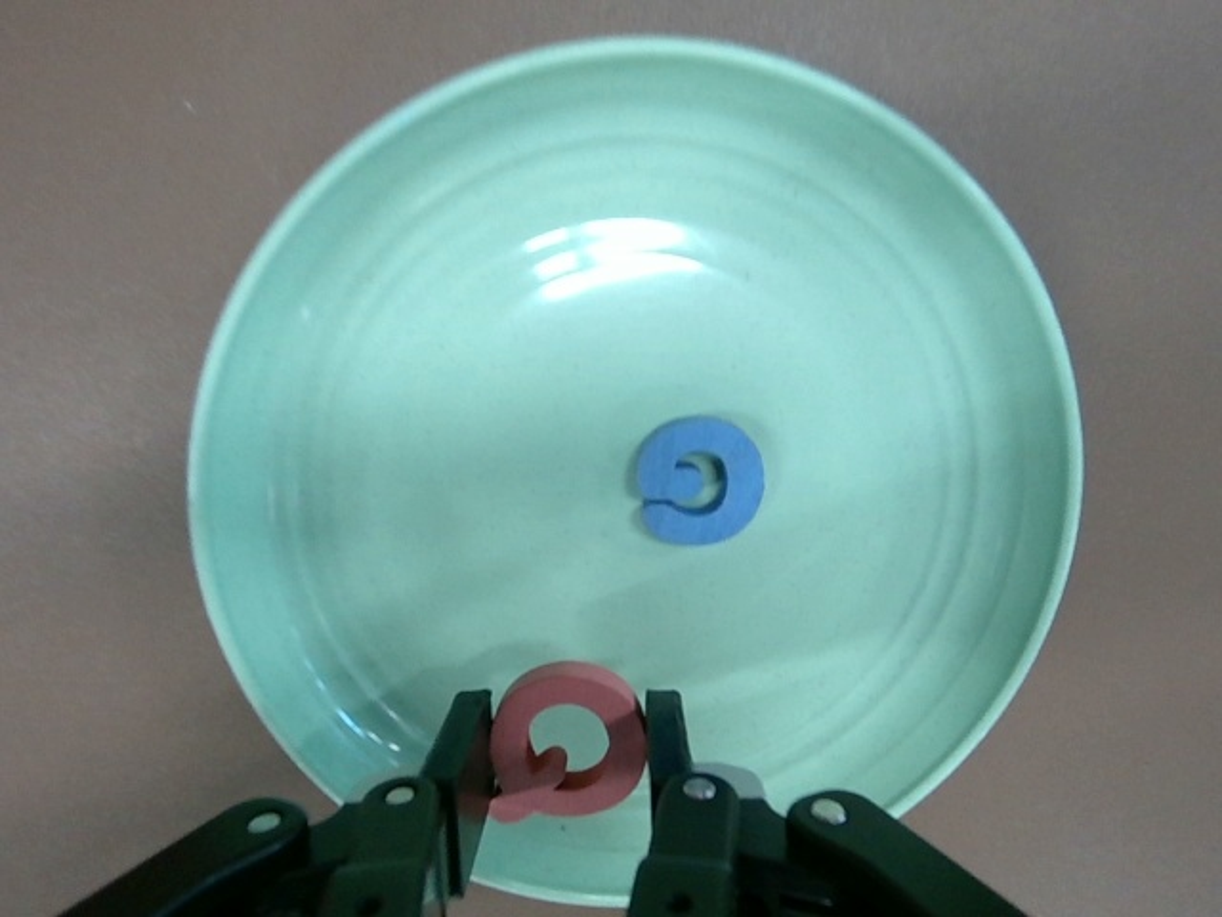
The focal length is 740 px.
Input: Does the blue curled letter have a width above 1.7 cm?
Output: yes
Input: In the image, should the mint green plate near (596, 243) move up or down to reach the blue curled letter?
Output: down
